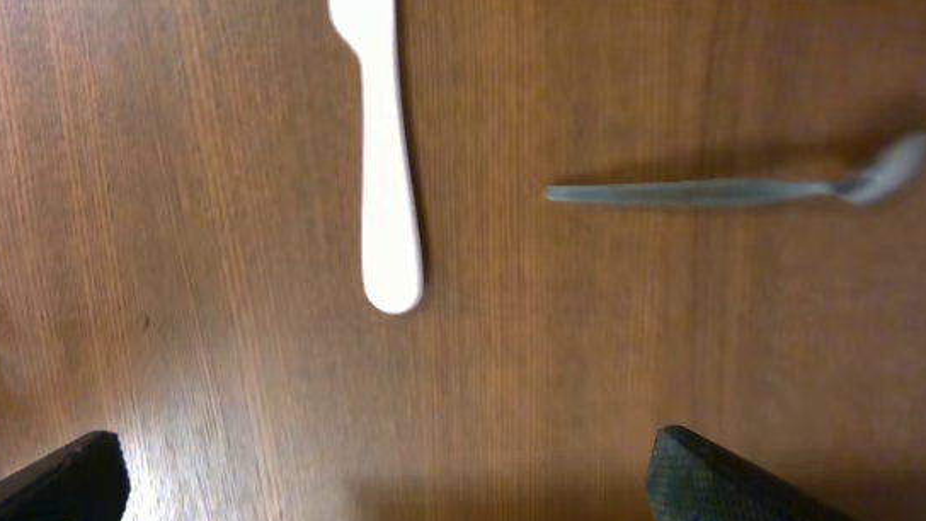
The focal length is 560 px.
hmm, the silver spoon at (x=897, y=162)... left of my hand or right? Answer: right
What distance is the silver spoon at (x=897, y=162) from the camera at? I need it in centimeters. Leave out the unit. Answer: 20.2
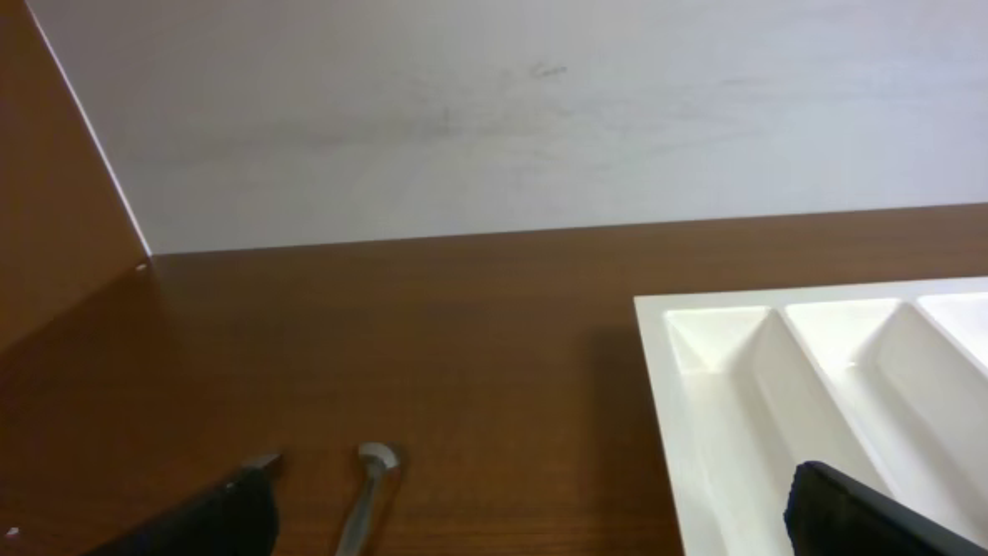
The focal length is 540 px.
hmm, the metal spoon at (x=379, y=458)... left of my hand or right? Answer: left
What distance is the metal spoon at (x=379, y=458) from the camera at? I need it in centimeters. Leave out the unit. Answer: 33.4
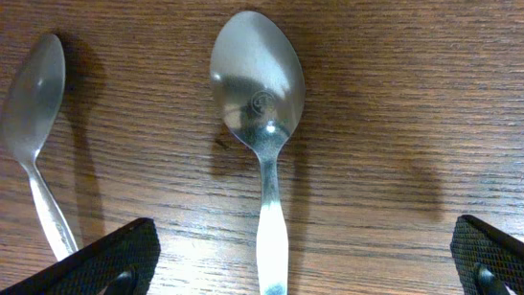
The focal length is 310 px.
hmm, the silver spoon at (x=33, y=102)... left of my hand or right? Answer: left
What distance is the silver spoon at (x=33, y=102) from the camera at? I need it in centimeters. Leave out the unit. Answer: 10.2
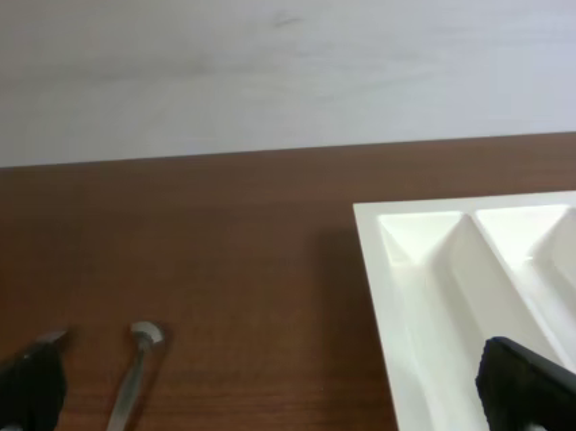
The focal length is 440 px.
hmm, the metal spoon at (x=148, y=334)... left of my hand or right? Answer: left
What distance is the metal spoon at (x=148, y=334) from the camera at? I need it in centimeters. Leave out the unit. Answer: 33.5
